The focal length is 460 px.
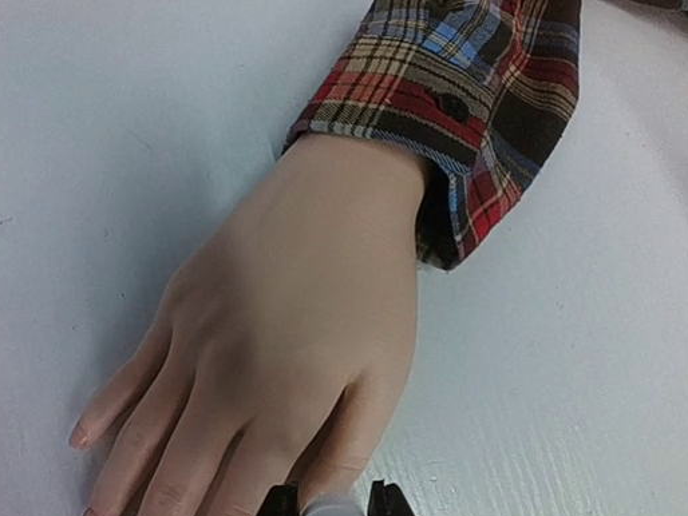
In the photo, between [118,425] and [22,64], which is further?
[22,64]

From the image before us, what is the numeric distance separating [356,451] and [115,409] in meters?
0.083

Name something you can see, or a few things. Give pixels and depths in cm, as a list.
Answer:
- red plaid sleeve [485, 78]: 16.7 cm

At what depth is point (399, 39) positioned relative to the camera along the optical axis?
0.164 meters

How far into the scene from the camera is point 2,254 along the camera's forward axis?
0.165 metres

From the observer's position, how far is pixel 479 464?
15.6 centimetres

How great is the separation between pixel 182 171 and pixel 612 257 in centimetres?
20.4

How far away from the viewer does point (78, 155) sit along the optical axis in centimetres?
18.6

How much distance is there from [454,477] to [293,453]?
0.065m

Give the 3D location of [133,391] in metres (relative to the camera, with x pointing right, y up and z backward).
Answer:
(-0.071, -0.045, -0.138)

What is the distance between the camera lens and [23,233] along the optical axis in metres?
0.169

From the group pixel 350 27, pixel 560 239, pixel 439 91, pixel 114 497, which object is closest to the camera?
pixel 114 497

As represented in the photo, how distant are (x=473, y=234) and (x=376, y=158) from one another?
0.045 m

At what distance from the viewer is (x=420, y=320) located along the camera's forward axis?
17.5 centimetres

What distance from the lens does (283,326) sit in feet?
0.437

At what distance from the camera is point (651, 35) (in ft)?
0.900

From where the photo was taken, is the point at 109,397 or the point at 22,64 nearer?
the point at 109,397

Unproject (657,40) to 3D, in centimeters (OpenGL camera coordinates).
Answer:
(24.8, 17.3, -27.3)
